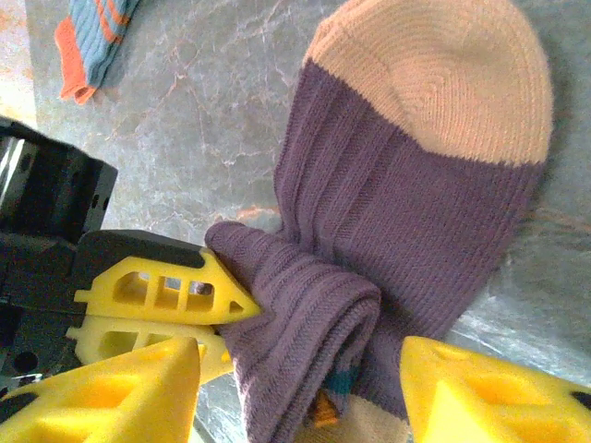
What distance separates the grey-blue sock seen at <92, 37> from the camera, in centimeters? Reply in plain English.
Along the camera's viewing axis, the grey-blue sock seen at <92, 37> is 29.3 centimeters out.
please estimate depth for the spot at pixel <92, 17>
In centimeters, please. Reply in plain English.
The spot at pixel <92, 17> appears at a camera distance of 28.7 centimeters.
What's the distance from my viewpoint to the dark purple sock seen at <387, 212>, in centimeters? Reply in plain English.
The camera is separated from the dark purple sock seen at <387, 212> by 12.5 centimeters.
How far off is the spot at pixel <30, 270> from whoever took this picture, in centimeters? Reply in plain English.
The spot at pixel <30, 270> is at a depth of 10.5 centimeters.
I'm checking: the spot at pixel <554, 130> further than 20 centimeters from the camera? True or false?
False.
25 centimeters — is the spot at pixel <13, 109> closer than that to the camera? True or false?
False.
